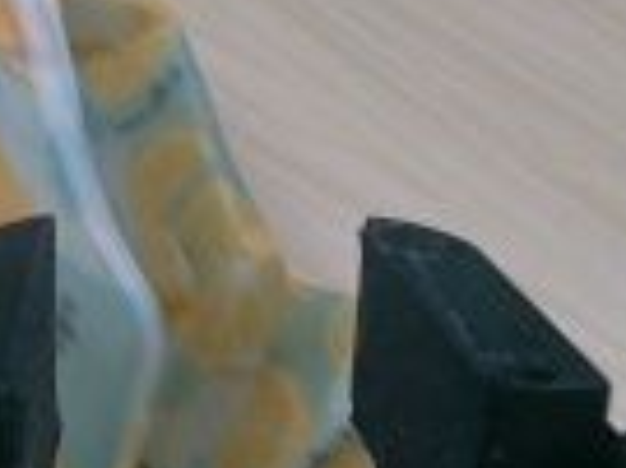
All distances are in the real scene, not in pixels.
Question: Distance, pixel (x=387, y=145) to pixel (x=350, y=192)? Reply in plain English.
Answer: I'd say 2.7 centimeters.

Question: Is pixel (x=419, y=104) more than 50 centimeters from where the picture was taken?
Answer: No

Question: Which has the larger distance to the camera, pixel (x=387, y=145) or pixel (x=600, y=405)? Reply in plain English.
Answer: pixel (x=387, y=145)

